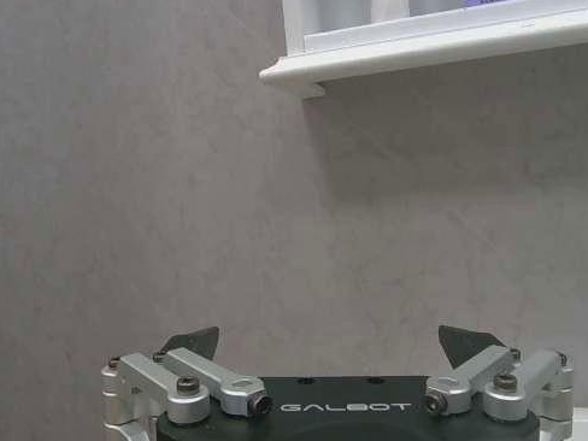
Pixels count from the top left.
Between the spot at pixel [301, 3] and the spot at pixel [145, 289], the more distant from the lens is the spot at pixel [145, 289].
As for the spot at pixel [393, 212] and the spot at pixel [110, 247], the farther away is the spot at pixel [110, 247].
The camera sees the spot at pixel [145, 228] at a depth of 25.1 inches.
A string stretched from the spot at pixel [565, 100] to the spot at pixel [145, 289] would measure 21.7 inches.
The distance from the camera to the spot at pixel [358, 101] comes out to 20.8 inches.
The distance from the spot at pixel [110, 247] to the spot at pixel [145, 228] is 2.5 inches.
